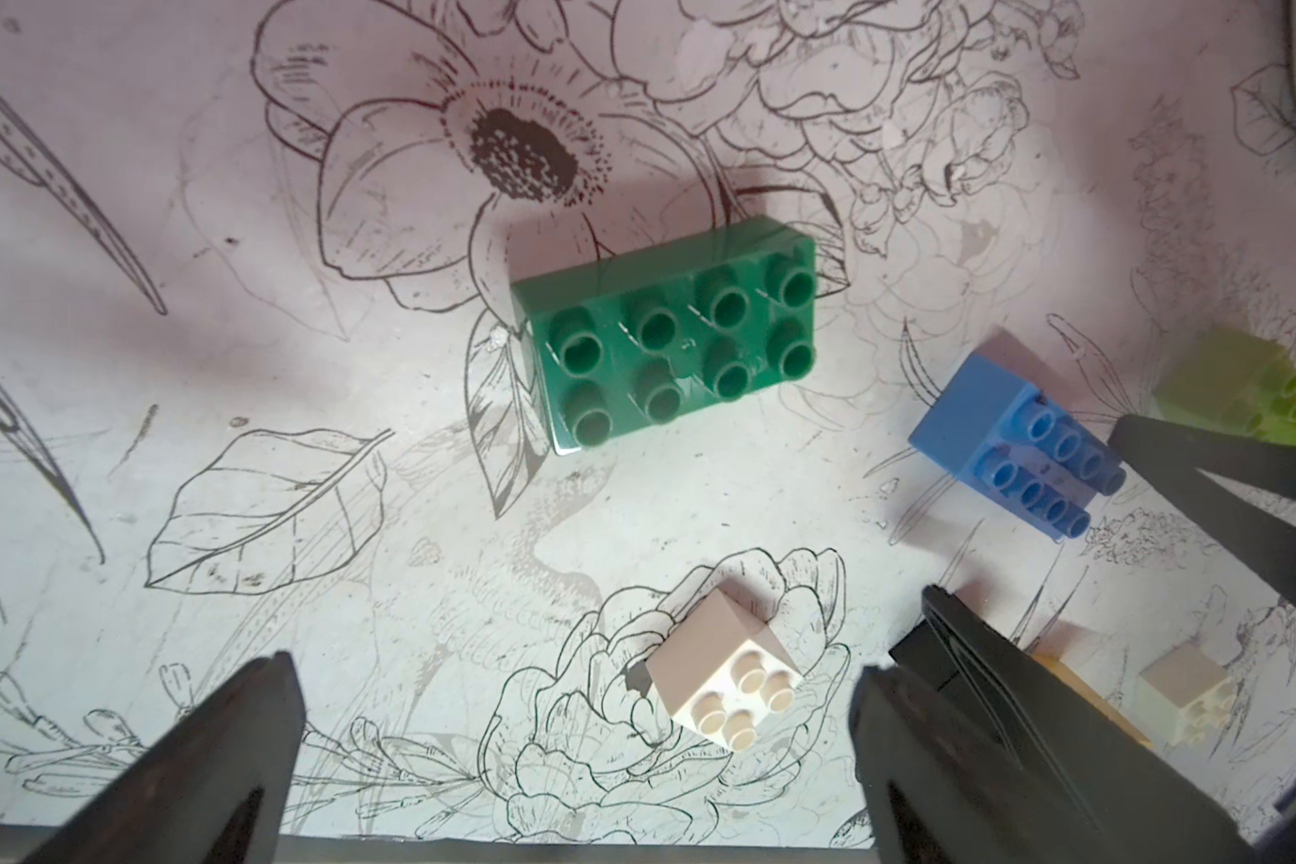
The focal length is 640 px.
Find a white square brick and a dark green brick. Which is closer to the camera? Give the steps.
White square brick: pixel (721, 667), depth ≈ 17.7 cm
Dark green brick: pixel (657, 333), depth ≈ 12.8 cm
Comparison: 12.8 < 17.7
Closer: dark green brick
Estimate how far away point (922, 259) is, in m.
0.170
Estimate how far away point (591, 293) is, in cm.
12.5
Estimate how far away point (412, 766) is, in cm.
18.2
